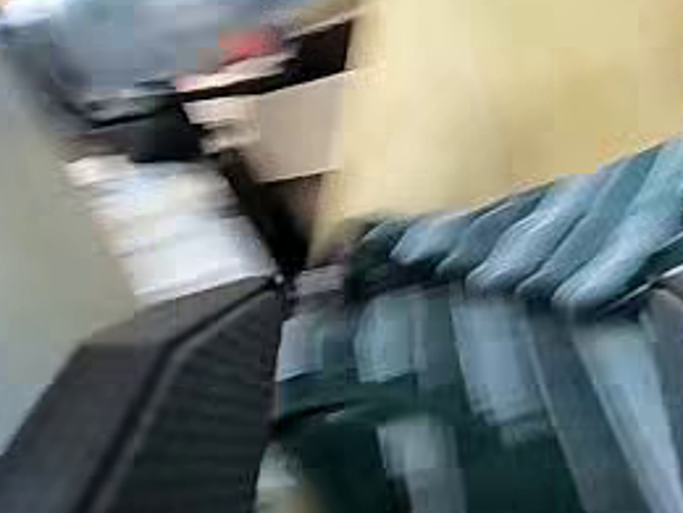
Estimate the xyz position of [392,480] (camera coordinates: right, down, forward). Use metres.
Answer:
(0.015, 0.061, 0.223)

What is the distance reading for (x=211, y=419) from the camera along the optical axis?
0.267ft

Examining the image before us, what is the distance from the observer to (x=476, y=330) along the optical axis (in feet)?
0.857

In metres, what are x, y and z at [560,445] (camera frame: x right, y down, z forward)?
(0.057, 0.049, 0.204)

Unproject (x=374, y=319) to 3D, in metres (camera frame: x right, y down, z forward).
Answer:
(0.013, 0.023, 0.298)

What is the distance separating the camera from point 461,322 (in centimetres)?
26.9

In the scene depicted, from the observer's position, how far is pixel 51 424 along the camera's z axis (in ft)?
0.237

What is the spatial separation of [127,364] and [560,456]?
15.1 cm

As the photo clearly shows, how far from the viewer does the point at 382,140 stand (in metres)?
0.456

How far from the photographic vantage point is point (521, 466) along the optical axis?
8.09 inches

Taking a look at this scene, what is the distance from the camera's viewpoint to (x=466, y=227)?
1.007 ft

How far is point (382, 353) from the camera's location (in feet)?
0.915

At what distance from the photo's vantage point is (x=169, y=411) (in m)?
0.074
